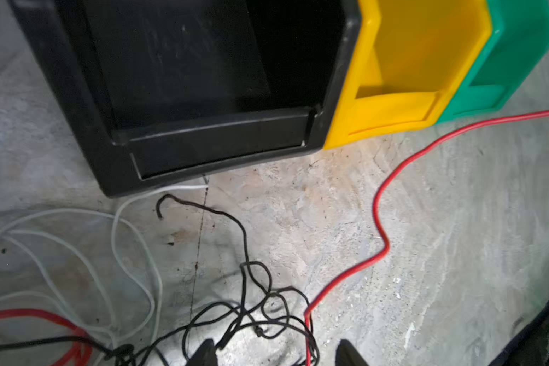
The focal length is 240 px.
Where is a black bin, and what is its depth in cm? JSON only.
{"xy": [194, 86], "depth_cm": 14.8}
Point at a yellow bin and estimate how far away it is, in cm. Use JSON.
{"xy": [422, 37], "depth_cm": 18.4}
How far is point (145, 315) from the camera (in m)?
0.130
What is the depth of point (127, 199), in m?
0.130
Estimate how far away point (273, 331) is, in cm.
16.0
